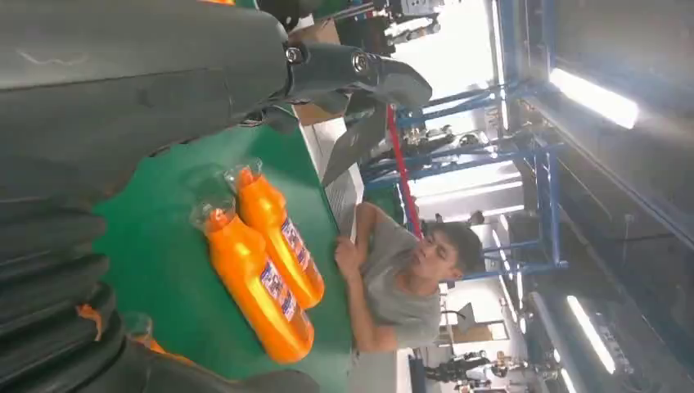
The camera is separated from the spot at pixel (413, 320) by 104.3 centimeters.
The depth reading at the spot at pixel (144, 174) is 38.2 centimeters.
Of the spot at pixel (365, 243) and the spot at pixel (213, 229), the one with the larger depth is the spot at pixel (365, 243).
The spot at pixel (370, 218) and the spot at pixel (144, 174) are 90.6 centimeters apart.
